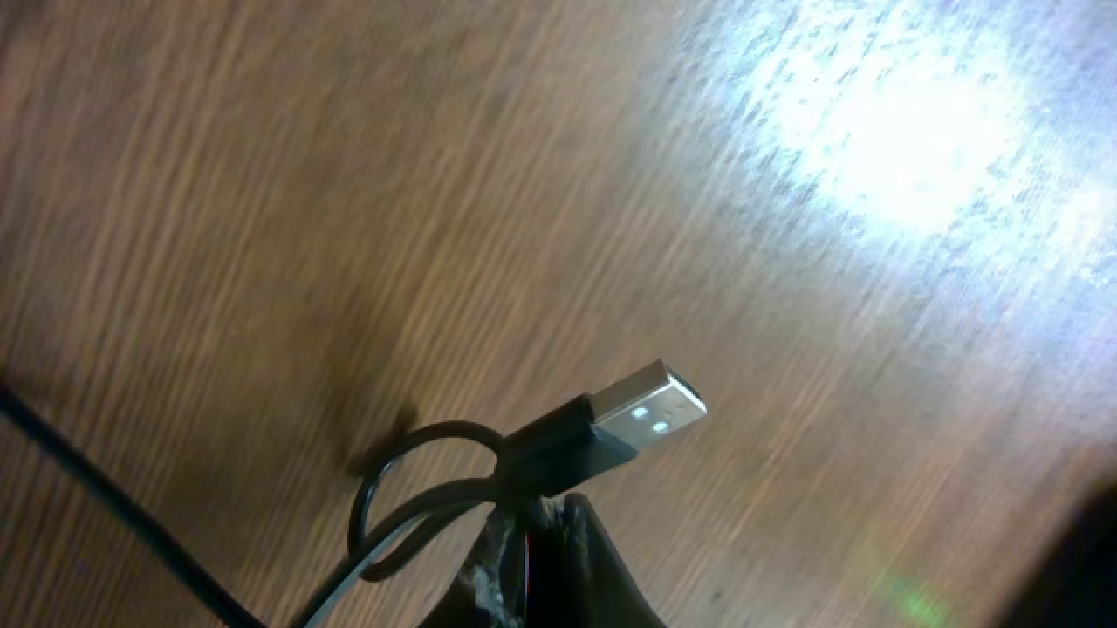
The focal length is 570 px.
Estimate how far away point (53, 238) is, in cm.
10.4
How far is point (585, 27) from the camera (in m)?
0.113
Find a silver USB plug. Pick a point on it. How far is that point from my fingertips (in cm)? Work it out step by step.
Where the fingertips would meet: pixel (552, 520), depth ≈ 9.5 cm
Silver USB plug: pixel (650, 403), depth ≈ 8.3 cm
Ahead = object depth − fingertip depth = 8.3 − 9.5 = -1.2 cm
Right of the fingertips ≈ 1.4 cm
Down from the fingertips ≈ -2.1 cm
Straight-line distance = √(ahead² + right² + down²) = √((-1.2)² + 1.4² + (-2.1)²) = 2.8 cm
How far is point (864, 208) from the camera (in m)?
0.139
